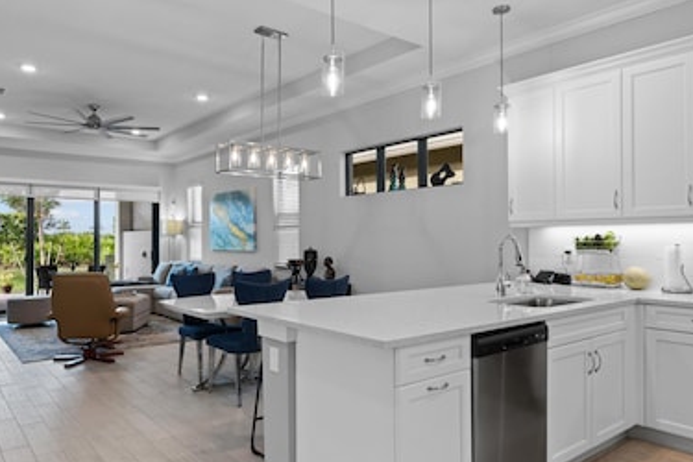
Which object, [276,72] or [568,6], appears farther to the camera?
[276,72]

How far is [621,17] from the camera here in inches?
159

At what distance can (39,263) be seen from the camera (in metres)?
8.70

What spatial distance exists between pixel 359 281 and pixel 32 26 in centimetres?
394

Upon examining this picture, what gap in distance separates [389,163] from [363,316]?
341cm

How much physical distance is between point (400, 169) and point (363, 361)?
3.65 meters

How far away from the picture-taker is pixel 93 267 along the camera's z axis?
30.6 feet

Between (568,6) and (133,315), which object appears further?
(133,315)

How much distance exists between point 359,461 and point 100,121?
646cm

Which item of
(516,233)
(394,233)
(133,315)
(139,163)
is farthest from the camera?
(139,163)

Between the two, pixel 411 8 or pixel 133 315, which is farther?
pixel 133 315

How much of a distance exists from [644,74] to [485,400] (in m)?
2.52

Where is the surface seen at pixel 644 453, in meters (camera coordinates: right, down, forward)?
(1.74, 1.32, 3.39)

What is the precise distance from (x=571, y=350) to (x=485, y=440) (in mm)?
857

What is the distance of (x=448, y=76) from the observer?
16.5 ft

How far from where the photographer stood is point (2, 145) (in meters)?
8.06

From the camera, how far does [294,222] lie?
6.97 metres

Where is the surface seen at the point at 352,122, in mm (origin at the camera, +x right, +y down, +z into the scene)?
(33, -1189, 6024)

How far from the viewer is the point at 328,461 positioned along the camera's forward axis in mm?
2286

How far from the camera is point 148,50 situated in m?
5.04

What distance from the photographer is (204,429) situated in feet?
11.4

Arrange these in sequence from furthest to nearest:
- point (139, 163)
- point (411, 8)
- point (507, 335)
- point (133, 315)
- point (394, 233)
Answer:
point (139, 163), point (133, 315), point (394, 233), point (411, 8), point (507, 335)

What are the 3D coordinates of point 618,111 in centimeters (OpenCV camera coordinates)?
(176, -78, 380)
